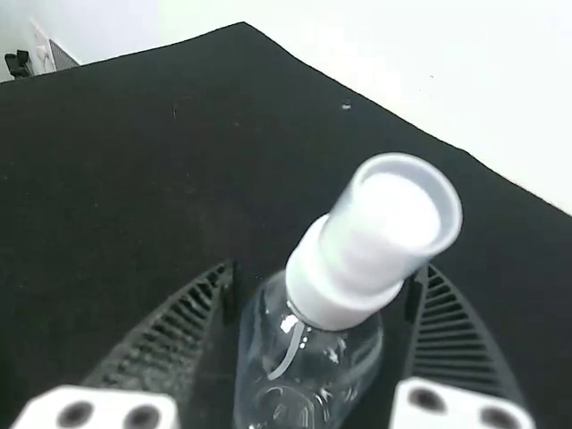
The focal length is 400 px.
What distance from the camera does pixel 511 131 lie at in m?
0.320

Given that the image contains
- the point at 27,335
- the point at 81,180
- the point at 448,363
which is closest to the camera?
the point at 448,363

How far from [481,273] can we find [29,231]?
0.263m

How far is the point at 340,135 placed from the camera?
0.326 metres

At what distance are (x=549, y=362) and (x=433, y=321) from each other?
15.4cm

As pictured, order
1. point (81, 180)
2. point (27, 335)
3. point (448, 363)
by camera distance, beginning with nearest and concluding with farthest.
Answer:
1. point (448, 363)
2. point (27, 335)
3. point (81, 180)

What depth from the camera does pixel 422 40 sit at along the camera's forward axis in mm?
341

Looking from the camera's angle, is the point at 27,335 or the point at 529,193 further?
the point at 529,193

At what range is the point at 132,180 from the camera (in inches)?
10.38

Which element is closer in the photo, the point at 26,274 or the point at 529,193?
the point at 26,274

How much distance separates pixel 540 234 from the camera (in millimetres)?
271

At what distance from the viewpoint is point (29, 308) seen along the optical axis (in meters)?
0.199

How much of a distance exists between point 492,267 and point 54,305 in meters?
0.244

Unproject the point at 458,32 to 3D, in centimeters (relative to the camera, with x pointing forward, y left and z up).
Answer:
(31.8, -13.9, 13.9)

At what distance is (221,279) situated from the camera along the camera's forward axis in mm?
122

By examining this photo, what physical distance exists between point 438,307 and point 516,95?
0.884 ft

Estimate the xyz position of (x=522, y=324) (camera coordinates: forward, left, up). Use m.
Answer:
(0.222, -0.132, -0.063)

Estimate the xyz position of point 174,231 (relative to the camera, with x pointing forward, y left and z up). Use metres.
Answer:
(0.238, 0.063, -0.012)

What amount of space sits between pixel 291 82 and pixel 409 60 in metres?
0.105

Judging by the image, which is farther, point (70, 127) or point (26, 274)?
point (70, 127)

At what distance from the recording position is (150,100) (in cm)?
32.9

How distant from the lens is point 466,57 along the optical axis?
323mm

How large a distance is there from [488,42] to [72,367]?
34.1 centimetres
